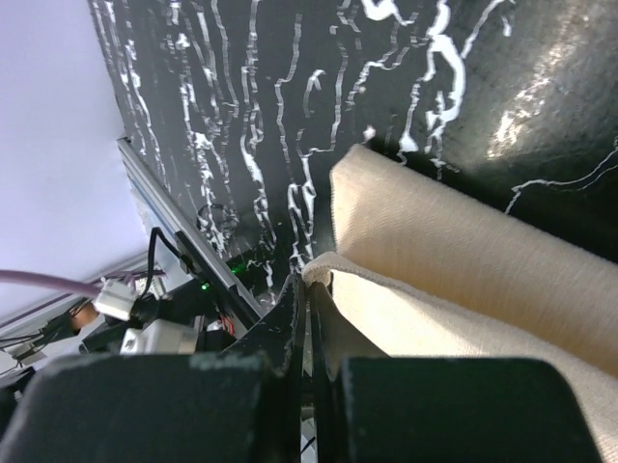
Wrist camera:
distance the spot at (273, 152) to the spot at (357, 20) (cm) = 10.5
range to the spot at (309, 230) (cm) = 24.3
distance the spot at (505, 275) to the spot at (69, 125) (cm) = 60.1
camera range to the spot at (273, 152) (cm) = 23.5
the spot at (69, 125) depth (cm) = 53.1
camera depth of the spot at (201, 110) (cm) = 29.4
